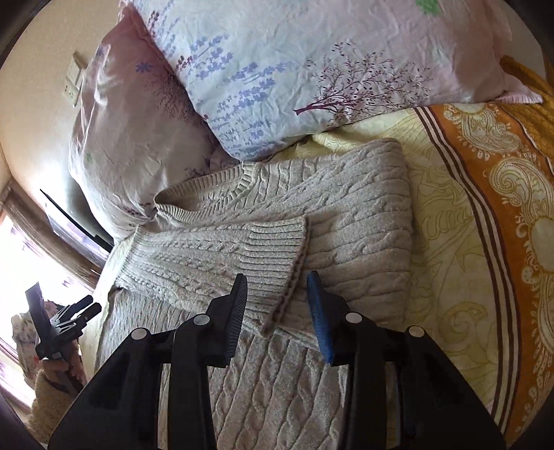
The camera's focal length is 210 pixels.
| the surface at (x=283, y=286) distance from the surface at (x=258, y=268) (mm) | 28 |
| the surface at (x=195, y=71) ↔ the surface at (x=375, y=313) distance (mm) | 245 |
| more distant: the surface at (x=375, y=313) or the surface at (x=258, y=268) | surface at (x=258, y=268) |
| which farther the surface at (x=195, y=71) vs the surface at (x=283, y=286) | surface at (x=195, y=71) |
